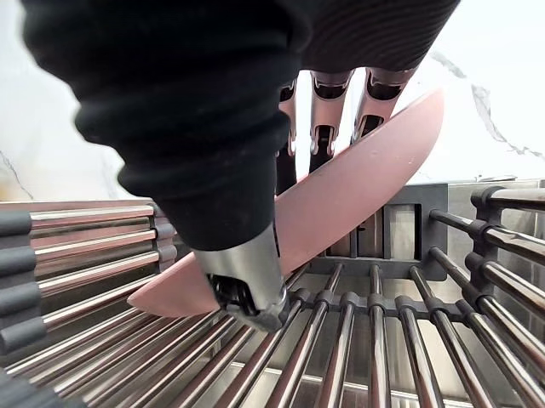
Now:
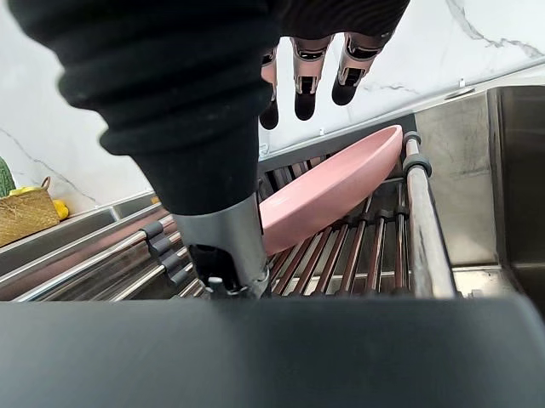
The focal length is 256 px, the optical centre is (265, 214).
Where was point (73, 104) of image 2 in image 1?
on the gripper
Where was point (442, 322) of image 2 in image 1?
on the gripper
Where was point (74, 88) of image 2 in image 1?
on the gripper
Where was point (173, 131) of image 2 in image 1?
on the gripper
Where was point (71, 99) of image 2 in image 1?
on the gripper
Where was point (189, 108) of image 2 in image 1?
on the gripper
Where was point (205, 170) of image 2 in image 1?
on the gripper
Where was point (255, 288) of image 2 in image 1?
on the gripper
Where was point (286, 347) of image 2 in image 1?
on the gripper
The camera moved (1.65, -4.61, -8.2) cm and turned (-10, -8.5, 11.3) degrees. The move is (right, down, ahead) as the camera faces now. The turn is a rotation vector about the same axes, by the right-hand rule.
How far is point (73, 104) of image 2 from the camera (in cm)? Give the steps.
In image 1: it moves with the camera, so can't triangulate
Depth by eye: about 5.2 cm
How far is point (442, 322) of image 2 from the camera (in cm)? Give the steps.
In image 1: it moves with the camera, so can't triangulate
Depth by eye: about 4.0 cm
